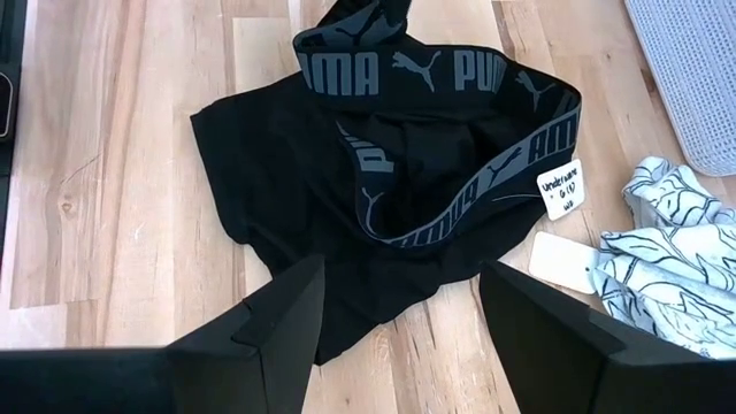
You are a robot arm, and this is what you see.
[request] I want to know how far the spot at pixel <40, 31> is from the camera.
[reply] 10.3 inches
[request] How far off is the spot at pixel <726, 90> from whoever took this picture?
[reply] 10.6 inches
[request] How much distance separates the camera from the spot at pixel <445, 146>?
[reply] 9.1 inches
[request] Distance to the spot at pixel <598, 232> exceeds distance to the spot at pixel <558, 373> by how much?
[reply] 8.6 inches
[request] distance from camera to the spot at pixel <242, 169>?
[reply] 9.9 inches
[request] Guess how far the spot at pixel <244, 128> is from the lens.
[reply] 10.1 inches
